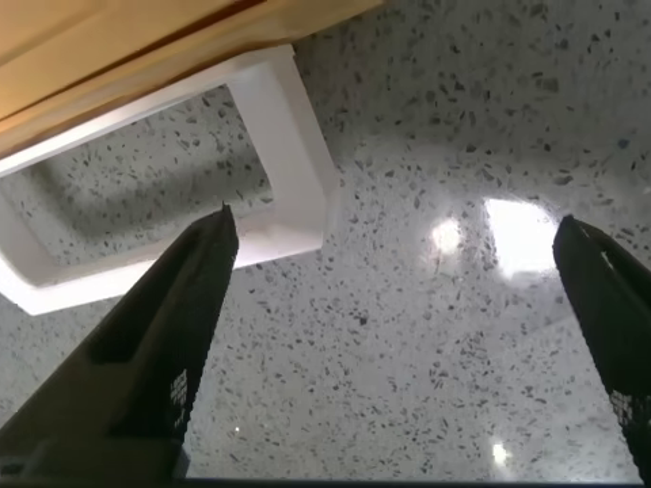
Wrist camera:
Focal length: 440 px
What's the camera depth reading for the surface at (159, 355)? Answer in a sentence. The depth is 3.2 in.
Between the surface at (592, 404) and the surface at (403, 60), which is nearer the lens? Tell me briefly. The surface at (403, 60), it seems.
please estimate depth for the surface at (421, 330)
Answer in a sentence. That's 7.3 in.
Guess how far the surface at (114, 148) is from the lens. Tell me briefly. Maybe 7.4 in.
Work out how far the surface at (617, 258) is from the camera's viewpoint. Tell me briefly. Maybe 3.7 in.
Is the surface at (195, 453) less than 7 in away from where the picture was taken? Nope.
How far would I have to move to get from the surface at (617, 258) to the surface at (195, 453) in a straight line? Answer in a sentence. I get 10.3 in.
